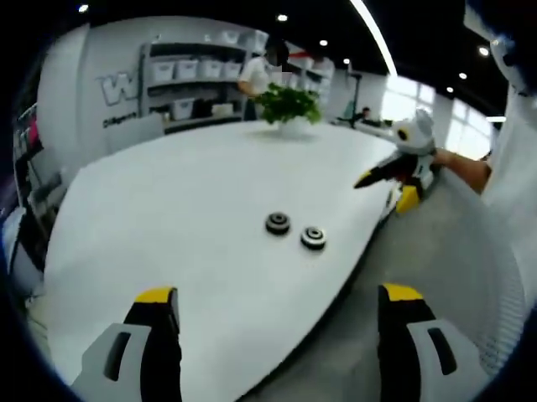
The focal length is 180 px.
how far is the green plant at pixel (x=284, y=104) from the camera along each axis (x right, y down, z forward)? give three numbers in cm.
(4.8, -51.2, 78.5)
What is the 3D position of the small metal wheel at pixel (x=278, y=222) relative to the camera, given as x, y, z in cm with axes x right, y down, z forward?
(0.8, 2.5, 29.2)
